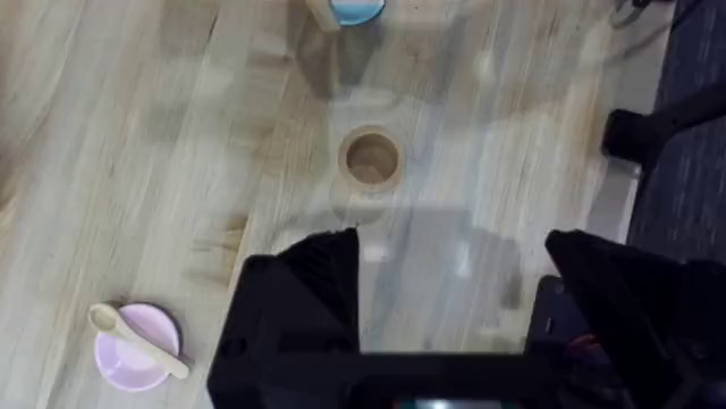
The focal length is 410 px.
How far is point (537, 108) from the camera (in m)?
0.408
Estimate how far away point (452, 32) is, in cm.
41.7
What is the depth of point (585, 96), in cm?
40.8
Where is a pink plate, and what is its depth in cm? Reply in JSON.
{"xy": [150, 364], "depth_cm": 38.5}
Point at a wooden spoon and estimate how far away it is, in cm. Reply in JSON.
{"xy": [140, 340], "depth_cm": 37.5}
